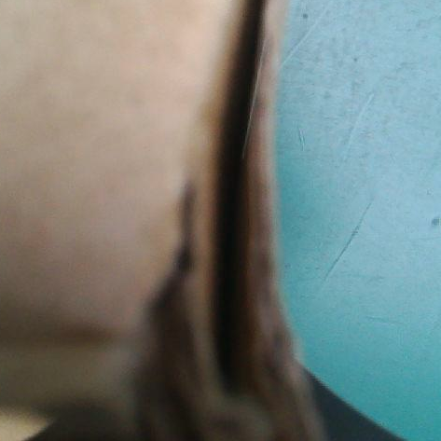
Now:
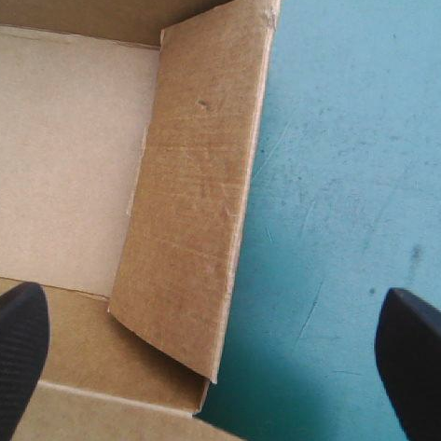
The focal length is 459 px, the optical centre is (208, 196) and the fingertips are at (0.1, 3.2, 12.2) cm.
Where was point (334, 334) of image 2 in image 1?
[375, 273]
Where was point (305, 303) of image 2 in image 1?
[342, 232]
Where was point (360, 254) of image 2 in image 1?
[426, 172]
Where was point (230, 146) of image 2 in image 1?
out of view
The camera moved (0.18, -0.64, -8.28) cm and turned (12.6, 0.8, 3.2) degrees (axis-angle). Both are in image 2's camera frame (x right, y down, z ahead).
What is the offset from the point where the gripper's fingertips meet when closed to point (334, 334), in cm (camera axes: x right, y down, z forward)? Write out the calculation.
In image 1: (375, 273)
Lens distortion: small
Without the rotation = (375, 273) rotated by (-12.6, -0.8, -3.2) degrees = (385, 372)
Parallax in x = 385 - 334 = 51 px
Pixels from centre = 385 - 208 = 177 px
Depth = (focal length * move right - pixels from centre * move ahead) / parallax = (459 * 0.18 - 177 * (-8.28)) / 51 = (82.62 - (-1465.56)) / 51 = 1548.18 / 51 = 30.4 cm
Right of the camera = (x - centre x) * depth / focal length = (334 - 208) * 30.4 / 459 = 8.3 cm
Down from the camera = (y - centre y) * depth / focal length = (334 - 196) * 30.4 / 459 = 9.1 cm
Offset = (right, down, depth) - fingertips = (8.3, 9.1, 30.4) - (0.1, 3.2, 12.2) = (8.2, 5.9, 18.2) cm
Is that point where the fingertips would close? no
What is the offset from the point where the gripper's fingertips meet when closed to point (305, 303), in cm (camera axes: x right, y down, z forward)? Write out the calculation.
In image 1: (342, 232)
Lens distortion: small
Without the rotation = (342, 232) rotated by (-12.6, -0.8, -3.2) degrees = (345, 329)
Parallax in x = 345 - 305 = 40 px
Pixels from centre = 345 - 208 = 137 px
Depth = (focal length * move right - pixels from centre * move ahead) / parallax = (459 * 0.18 - 137 * (-8.28)) / 40 = (82.62 - (-1134.36)) / 40 = 1216.98 / 40 = 30.4 cm
Right of the camera = (x - centre x) * depth / focal length = (305 - 208) * 30.4 / 459 = 6.4 cm
Down from the camera = (y - centre y) * depth / focal length = (303 - 196) * 30.4 / 459 = 7.1 cm
Offset = (right, down, depth) - fingertips = (6.4, 7.1, 30.4) - (0.1, 3.2, 12.2) = (6.3, 3.9, 18.2) cm
Is that point where the fingertips would close? no
